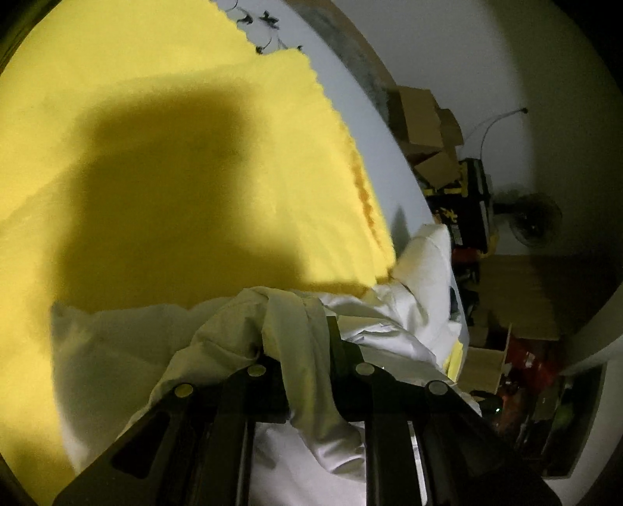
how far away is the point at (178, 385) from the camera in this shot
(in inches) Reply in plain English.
Measured from the camera, the point at (178, 385) is 2.6 in away.
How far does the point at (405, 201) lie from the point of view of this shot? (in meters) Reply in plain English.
Measured from the camera, the point at (405, 201) is 0.298 m away.
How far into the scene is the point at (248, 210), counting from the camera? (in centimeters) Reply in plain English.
The estimated depth of the point at (248, 210) from the camera is 13.3 cm.
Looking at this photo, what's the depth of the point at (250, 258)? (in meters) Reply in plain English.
The point at (250, 258) appears at a camera distance of 0.136 m.
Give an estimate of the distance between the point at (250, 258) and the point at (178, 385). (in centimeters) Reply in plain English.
The actual distance between the point at (250, 258) and the point at (178, 385) is close to 8.3 cm.
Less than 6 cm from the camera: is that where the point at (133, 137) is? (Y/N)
N
